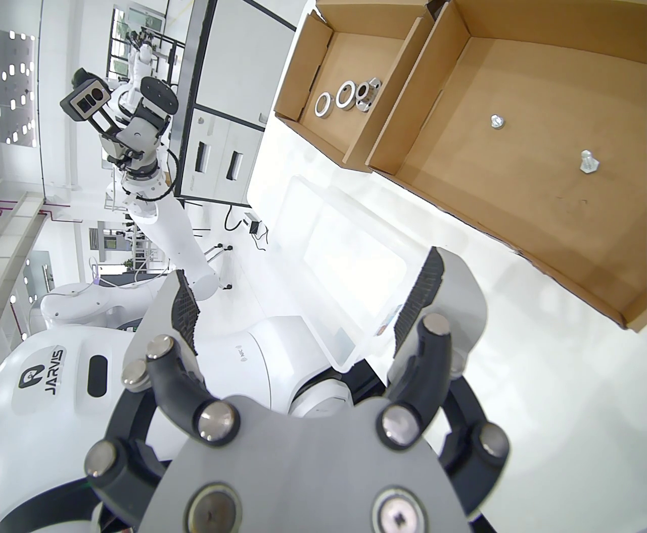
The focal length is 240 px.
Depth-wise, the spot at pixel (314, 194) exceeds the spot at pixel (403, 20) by one hundred fifty-nine millimetres.
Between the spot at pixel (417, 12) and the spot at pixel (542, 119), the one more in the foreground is the spot at pixel (542, 119).
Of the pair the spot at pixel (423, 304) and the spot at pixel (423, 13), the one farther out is the spot at pixel (423, 13).
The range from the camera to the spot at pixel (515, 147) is two hundred fifty-seven millimetres.
